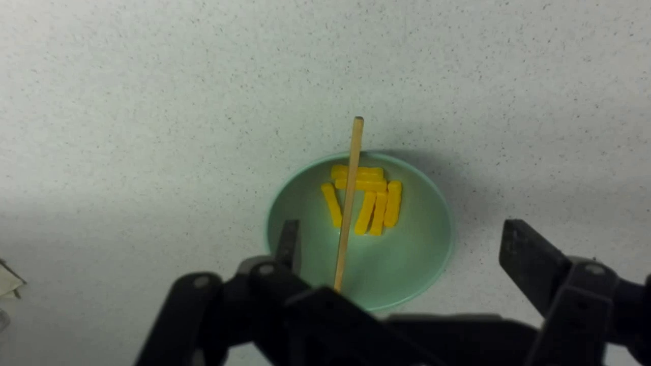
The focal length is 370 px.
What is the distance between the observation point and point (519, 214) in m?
0.394

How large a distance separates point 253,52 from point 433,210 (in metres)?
0.218

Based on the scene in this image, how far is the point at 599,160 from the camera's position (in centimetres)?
36.3

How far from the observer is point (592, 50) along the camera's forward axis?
0.322 metres

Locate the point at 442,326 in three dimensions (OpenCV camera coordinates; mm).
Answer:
(29, 36, 93)

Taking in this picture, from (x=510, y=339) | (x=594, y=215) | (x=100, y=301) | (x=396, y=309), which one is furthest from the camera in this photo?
(x=100, y=301)

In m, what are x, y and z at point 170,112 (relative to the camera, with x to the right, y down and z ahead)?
(-0.157, -0.072, 0.374)

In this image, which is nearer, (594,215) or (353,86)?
(353,86)

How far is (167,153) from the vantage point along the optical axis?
0.396 meters

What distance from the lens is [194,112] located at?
0.373m

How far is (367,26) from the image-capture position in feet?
1.073

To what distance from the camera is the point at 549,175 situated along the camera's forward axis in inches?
14.68

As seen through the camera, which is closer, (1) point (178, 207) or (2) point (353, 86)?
(2) point (353, 86)

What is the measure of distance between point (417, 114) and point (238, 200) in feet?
0.697

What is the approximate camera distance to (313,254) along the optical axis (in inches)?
14.79

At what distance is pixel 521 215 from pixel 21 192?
55.6 centimetres

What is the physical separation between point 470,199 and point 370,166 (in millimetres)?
116

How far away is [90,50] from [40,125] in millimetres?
106

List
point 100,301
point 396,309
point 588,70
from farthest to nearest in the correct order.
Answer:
point 100,301
point 396,309
point 588,70

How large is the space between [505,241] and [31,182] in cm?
48.7

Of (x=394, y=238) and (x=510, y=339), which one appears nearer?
(x=510, y=339)

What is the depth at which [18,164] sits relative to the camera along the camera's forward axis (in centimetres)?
41.0

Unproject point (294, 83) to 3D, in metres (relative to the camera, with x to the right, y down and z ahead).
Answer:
(-0.031, -0.095, 0.354)
